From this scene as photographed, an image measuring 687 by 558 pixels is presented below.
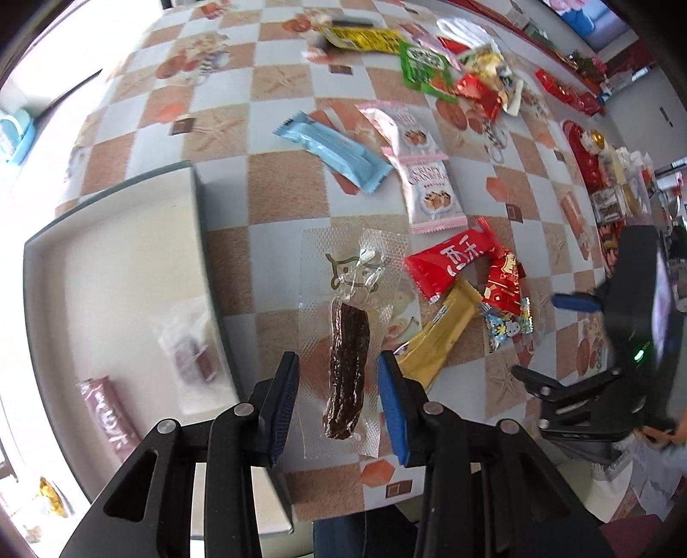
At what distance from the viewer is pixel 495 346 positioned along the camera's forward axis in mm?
213

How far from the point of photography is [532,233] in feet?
0.768

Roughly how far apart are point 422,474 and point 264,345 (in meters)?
0.184

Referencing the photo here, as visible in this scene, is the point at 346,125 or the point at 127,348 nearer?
the point at 127,348

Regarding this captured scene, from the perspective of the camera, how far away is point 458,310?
0.194m

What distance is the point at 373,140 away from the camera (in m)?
0.211

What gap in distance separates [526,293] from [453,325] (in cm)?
11.4

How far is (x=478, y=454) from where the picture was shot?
62 mm

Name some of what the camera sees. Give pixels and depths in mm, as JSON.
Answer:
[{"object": "gold packet", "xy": [438, 339], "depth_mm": 189}, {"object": "dark brown snack stick", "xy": [347, 369], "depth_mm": 122}, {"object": "red packet", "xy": [451, 262], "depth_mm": 192}, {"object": "light blue packet", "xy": [335, 150], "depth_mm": 188}]

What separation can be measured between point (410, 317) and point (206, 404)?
0.165m

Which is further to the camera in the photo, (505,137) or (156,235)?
(505,137)

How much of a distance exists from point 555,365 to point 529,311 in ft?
0.303

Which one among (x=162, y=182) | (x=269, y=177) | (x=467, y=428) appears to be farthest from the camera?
(x=269, y=177)

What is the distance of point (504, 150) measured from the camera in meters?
0.240

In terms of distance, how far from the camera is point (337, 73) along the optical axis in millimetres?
212

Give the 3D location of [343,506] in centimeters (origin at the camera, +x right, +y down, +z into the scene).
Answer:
(0.5, 18.9, 17.8)

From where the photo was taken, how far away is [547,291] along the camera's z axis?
0.231 m

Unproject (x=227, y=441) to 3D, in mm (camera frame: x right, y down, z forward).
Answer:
(-30, 41, 61)
